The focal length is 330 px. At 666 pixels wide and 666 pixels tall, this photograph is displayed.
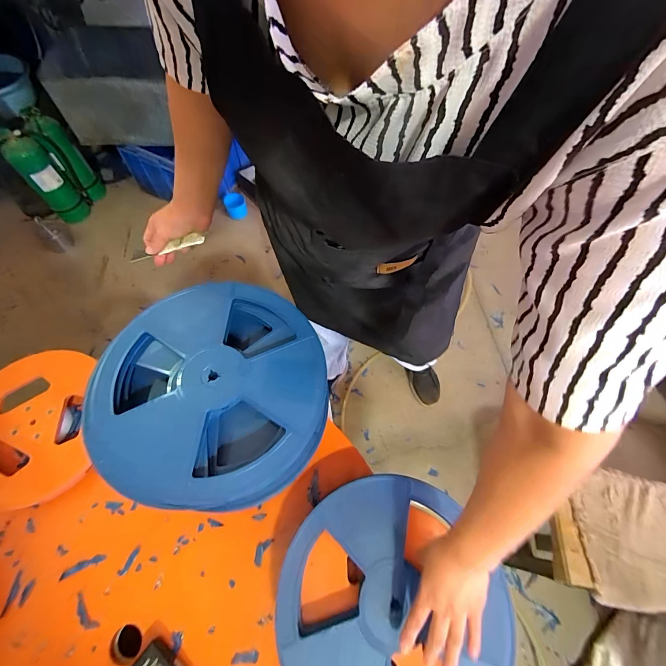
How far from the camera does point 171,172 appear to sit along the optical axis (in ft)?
4.368

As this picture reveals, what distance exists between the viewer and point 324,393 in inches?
18.95

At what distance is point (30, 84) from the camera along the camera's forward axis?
1.312 meters

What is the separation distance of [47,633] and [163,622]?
0.165 metres

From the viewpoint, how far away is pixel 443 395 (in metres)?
1.147

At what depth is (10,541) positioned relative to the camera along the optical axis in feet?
1.734

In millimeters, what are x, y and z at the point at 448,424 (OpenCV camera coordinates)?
(386, 305, 1098)

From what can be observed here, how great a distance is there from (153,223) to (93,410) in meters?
0.284

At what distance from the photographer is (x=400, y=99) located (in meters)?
0.185

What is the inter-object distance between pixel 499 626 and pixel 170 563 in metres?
0.489

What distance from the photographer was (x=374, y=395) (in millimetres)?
1140

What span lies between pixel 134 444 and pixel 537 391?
0.469 m

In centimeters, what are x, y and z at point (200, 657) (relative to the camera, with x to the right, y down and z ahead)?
(-18.9, 46.2, 46.6)

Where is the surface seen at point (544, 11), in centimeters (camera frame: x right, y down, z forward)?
(8.2, -12.5, 12.8)

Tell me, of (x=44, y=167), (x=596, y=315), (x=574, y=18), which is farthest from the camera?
(x=44, y=167)

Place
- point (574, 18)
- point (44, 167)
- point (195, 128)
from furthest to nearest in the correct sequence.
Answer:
point (44, 167)
point (195, 128)
point (574, 18)

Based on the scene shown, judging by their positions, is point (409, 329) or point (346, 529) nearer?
point (346, 529)

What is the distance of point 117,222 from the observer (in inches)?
54.42

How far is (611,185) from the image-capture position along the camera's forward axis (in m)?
0.136

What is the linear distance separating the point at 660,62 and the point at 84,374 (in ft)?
2.714

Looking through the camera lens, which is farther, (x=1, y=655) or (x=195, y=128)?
(x=1, y=655)

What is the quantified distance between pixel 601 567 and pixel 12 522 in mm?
1113

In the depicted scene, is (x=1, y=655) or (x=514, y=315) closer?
(x=1, y=655)
